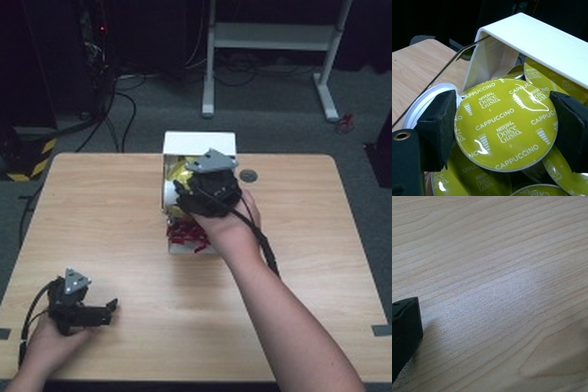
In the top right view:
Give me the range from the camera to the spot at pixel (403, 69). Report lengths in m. around 0.443m
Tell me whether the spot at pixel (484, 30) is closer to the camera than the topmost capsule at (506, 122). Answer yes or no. no
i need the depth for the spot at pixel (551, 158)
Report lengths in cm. around 7.7cm
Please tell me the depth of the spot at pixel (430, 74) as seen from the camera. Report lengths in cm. around 45.3cm
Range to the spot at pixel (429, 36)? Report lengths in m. around 1.512m
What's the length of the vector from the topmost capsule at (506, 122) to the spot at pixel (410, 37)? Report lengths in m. around 1.509m
